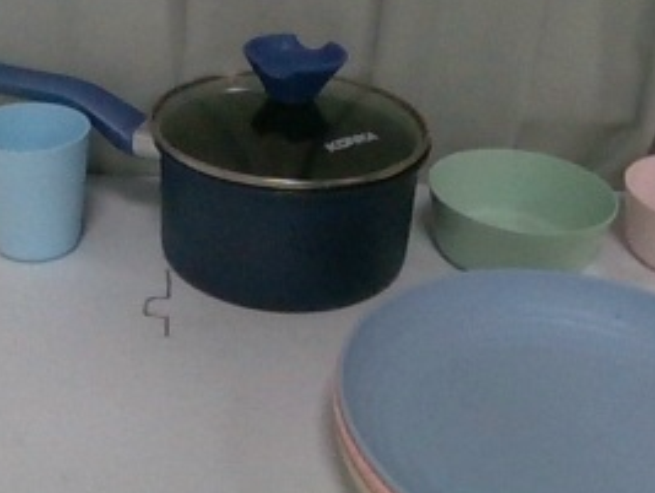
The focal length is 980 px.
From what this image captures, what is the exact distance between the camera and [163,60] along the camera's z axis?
25.65 inches

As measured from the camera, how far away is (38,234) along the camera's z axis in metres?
0.59

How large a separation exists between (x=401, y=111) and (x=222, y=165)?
0.14 metres

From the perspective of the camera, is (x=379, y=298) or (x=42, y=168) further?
(x=379, y=298)

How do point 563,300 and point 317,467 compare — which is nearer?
point 317,467

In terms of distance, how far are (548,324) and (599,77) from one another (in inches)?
9.07

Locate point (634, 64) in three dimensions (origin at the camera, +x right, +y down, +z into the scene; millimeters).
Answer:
(206, -124, 704)

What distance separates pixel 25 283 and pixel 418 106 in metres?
0.30

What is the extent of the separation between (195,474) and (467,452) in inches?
5.12

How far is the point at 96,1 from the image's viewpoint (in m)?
0.62

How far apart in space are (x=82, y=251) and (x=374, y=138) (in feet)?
0.66

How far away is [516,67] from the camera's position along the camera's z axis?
68.5 cm

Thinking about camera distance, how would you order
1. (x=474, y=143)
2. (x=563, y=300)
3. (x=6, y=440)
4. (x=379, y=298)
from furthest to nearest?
(x=474, y=143)
(x=379, y=298)
(x=563, y=300)
(x=6, y=440)

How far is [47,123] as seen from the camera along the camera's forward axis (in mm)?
609

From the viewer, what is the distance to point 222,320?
57.0 cm

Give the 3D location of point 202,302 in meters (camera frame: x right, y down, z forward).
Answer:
(-0.075, 0.034, 0.583)

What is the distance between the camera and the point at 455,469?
1.529ft

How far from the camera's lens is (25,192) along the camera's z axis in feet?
1.87

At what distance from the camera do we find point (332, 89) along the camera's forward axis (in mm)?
634

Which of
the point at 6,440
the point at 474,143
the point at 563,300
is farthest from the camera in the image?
the point at 474,143

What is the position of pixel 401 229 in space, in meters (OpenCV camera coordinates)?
(0.042, -0.010, 0.600)

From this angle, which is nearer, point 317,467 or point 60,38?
point 317,467

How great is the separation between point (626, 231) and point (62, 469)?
410 millimetres
